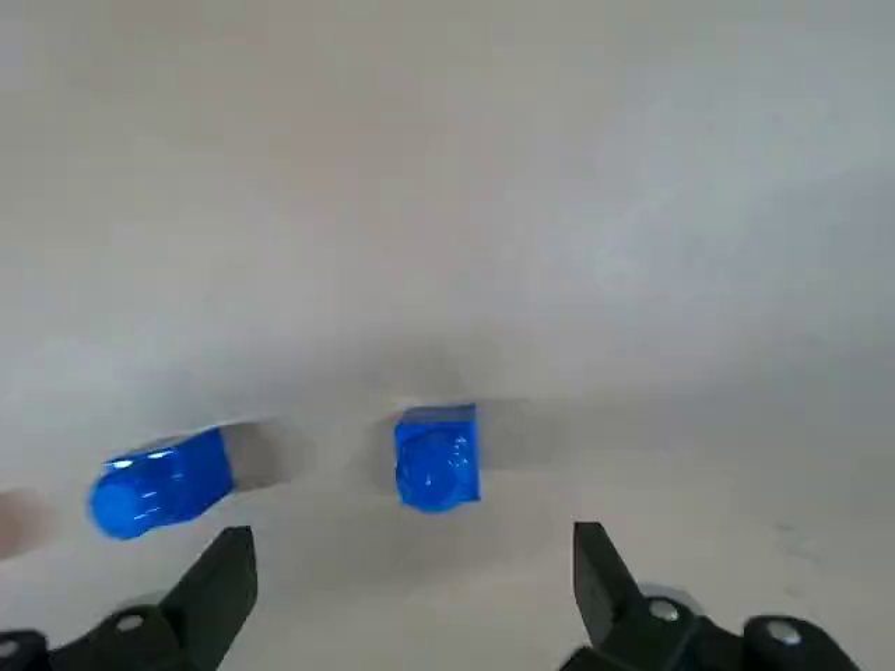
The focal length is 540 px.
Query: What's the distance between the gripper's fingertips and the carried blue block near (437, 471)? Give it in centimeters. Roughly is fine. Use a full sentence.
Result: The carried blue block near (437, 471) is located 6 cm from the end effector's fingertips.
